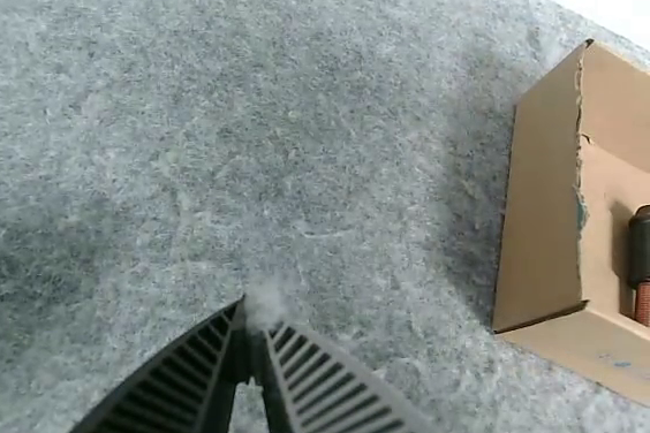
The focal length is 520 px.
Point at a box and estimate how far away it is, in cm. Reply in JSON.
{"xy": [539, 226], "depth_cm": 23.3}
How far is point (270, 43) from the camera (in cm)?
26.5
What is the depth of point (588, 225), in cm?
28.3
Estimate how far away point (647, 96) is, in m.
0.276
